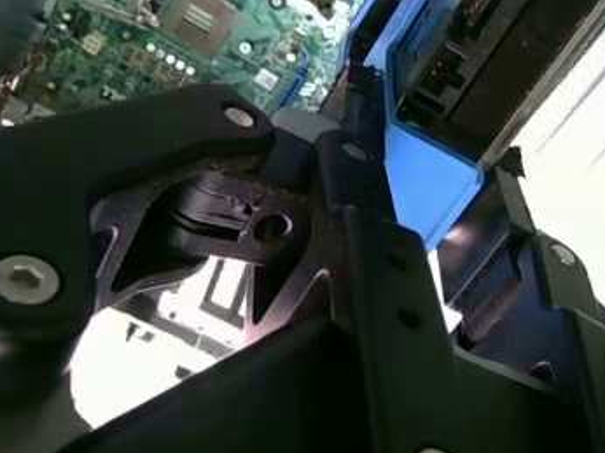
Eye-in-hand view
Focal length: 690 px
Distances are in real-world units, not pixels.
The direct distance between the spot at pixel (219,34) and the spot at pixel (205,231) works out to 37.7 centimeters.
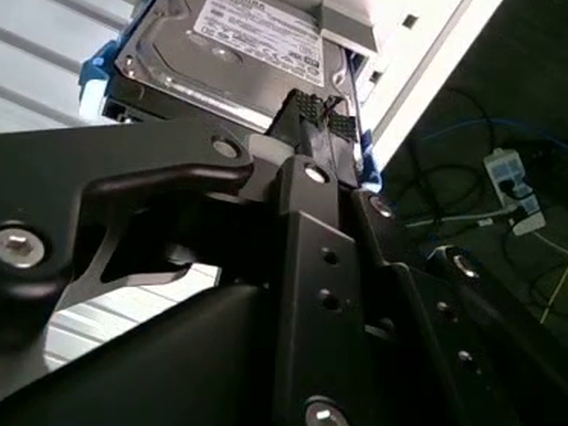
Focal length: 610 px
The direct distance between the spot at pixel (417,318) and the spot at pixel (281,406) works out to 3.4 centimeters.
